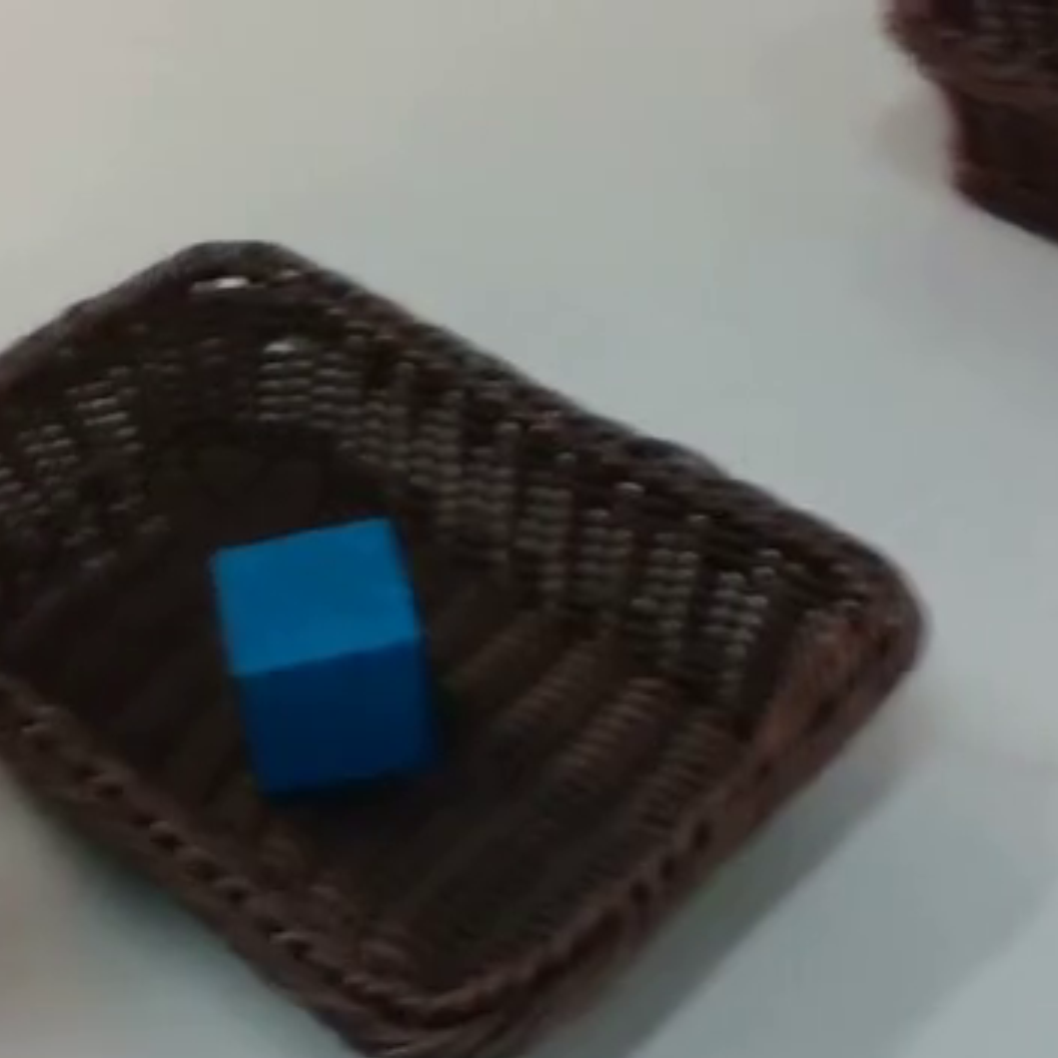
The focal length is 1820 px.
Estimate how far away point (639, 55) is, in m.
0.787
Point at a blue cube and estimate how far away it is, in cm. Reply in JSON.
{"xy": [325, 636], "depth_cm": 47.5}
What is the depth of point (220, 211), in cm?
73.1
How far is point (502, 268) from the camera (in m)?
0.689
